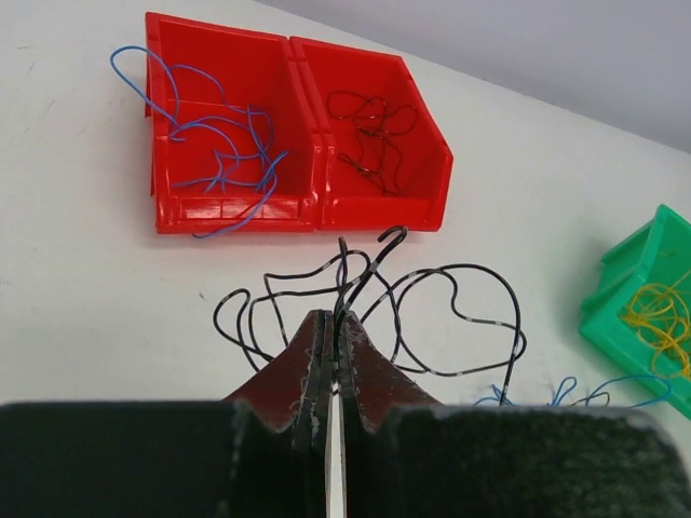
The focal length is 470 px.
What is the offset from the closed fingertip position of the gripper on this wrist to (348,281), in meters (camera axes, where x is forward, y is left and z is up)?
(0.241, -0.005, 0.002)

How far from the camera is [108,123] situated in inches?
15.69

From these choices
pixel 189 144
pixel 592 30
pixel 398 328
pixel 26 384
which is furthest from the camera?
pixel 592 30

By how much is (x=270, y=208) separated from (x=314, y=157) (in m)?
0.05

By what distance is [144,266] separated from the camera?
0.34m

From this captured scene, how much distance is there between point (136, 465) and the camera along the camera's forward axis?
0.03 metres

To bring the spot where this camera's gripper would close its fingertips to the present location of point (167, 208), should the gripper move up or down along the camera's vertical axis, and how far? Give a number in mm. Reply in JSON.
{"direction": "up", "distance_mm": 54}

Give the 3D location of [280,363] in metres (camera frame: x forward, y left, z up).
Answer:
(0.097, 0.014, -0.022)

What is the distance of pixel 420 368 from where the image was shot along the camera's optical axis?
14.46 inches

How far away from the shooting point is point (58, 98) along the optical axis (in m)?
0.40

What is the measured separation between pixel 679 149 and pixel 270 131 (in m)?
0.77

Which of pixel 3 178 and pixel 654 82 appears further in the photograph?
pixel 654 82

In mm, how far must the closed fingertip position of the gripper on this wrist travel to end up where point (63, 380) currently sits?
215

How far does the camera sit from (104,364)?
28.8cm

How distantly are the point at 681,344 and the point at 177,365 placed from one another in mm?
470

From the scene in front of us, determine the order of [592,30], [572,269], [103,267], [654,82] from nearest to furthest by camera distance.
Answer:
[103,267]
[572,269]
[592,30]
[654,82]

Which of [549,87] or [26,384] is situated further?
[549,87]

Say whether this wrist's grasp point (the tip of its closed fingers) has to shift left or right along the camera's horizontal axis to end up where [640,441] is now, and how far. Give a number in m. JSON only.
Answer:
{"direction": "right", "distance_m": 0.023}

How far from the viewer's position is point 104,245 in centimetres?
33.4

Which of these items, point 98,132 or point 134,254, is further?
point 98,132

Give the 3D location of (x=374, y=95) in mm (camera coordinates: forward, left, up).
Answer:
(474, -29, 165)

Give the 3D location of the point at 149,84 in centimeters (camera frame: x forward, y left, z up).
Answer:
(33.4, 14.1, 12.5)

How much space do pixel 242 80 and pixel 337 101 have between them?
0.10 meters

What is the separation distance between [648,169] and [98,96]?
29.28 inches

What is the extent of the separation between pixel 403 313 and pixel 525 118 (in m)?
0.42

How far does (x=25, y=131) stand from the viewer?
36.5cm

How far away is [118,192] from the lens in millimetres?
363
